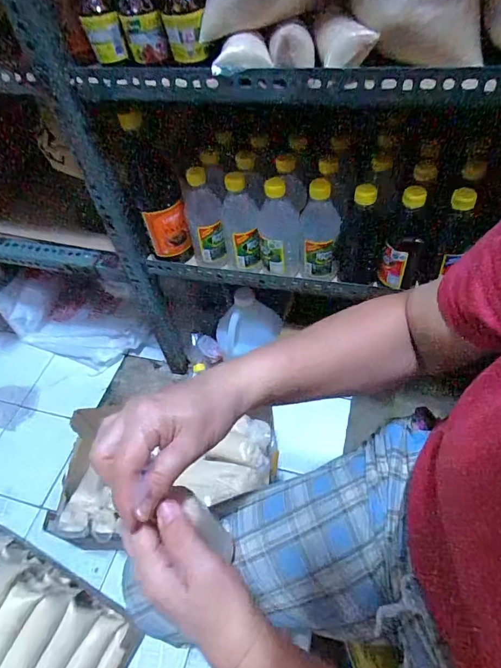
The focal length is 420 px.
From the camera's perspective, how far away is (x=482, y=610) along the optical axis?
0.942 ft

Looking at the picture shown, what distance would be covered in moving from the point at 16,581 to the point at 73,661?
154 millimetres

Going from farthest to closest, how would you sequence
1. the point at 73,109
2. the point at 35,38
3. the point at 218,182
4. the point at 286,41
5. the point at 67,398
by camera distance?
the point at 67,398
the point at 218,182
the point at 73,109
the point at 35,38
the point at 286,41

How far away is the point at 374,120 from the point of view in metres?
0.475

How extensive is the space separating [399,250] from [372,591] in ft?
1.377

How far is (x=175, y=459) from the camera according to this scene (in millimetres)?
295

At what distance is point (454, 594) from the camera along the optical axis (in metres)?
0.299

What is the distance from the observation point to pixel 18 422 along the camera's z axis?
1027 mm

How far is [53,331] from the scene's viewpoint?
1.111 metres

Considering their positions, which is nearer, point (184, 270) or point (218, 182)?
point (218, 182)

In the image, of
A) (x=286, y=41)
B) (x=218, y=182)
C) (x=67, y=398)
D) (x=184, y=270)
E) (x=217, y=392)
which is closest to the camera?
(x=217, y=392)

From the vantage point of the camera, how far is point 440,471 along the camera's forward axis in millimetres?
340

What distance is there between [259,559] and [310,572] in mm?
52

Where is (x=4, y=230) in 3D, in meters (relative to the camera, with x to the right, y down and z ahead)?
(-0.492, -0.210, 0.850)

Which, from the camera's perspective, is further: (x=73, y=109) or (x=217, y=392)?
(x=73, y=109)

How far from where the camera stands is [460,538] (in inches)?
12.45

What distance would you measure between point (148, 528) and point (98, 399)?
822mm

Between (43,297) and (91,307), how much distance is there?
4.72 inches

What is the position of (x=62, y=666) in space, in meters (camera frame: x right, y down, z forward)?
(-0.286, 0.504, 0.654)

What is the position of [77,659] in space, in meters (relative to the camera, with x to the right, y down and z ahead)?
(-0.268, 0.503, 0.666)

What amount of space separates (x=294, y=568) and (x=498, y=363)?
275mm

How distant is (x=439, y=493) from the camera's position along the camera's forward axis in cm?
33.6

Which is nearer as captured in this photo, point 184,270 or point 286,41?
point 286,41
